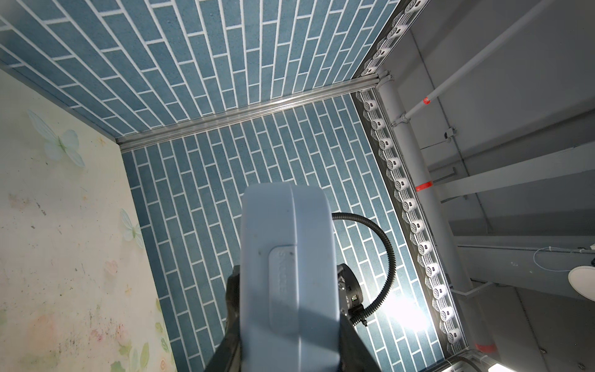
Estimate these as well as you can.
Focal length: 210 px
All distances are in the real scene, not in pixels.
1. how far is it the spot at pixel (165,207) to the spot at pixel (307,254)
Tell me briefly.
Roughly 69.9 cm in a straight line.
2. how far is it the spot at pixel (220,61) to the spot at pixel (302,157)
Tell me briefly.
Roughly 36.0 cm in a straight line.
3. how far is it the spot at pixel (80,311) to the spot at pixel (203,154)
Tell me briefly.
Roughly 46.7 cm in a straight line.
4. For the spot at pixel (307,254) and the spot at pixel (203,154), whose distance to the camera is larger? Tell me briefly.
The spot at pixel (203,154), I'd say.
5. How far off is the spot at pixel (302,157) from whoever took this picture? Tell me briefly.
Looks like 73.6 cm.
